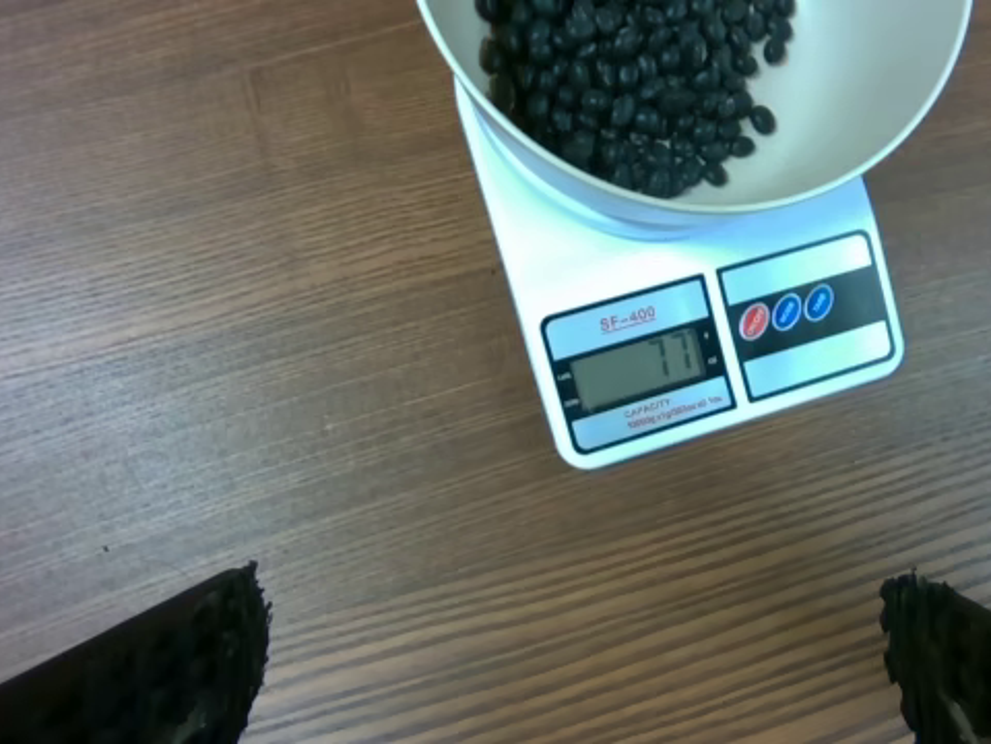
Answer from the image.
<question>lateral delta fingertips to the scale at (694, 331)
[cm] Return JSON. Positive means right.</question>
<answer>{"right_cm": 4.1}</answer>
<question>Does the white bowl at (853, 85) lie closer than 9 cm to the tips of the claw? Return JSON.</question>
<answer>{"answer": false}</answer>
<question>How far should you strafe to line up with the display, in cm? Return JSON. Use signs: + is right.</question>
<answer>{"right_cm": 2.2}</answer>
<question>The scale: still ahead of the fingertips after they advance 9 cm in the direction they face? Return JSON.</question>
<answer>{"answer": true}</answer>
